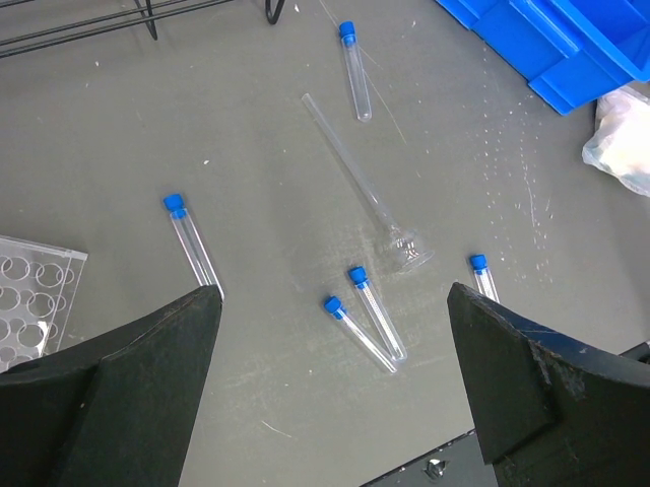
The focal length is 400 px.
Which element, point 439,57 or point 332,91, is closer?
point 332,91

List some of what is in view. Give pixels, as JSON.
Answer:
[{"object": "long-stemmed clear glass funnel", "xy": [361, 187]}, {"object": "clear grid rack", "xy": [30, 298]}]

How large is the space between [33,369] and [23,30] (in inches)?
12.61

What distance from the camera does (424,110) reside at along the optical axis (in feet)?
1.205

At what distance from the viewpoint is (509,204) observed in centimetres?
38.4

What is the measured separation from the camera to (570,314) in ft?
1.282

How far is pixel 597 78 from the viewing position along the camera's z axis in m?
0.353

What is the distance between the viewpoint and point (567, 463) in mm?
74

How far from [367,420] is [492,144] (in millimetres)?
280

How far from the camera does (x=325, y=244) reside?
329mm

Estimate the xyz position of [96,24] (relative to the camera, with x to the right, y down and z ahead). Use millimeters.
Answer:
(-176, -166, 296)

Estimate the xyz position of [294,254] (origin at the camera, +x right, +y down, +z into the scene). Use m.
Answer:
(-0.029, 0.008, 0.321)

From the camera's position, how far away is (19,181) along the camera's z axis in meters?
0.273

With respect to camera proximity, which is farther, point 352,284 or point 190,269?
point 352,284

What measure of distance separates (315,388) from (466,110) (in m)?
0.291

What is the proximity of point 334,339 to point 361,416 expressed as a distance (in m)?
0.067

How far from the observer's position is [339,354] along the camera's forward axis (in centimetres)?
32.3

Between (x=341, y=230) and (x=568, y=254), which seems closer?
(x=341, y=230)
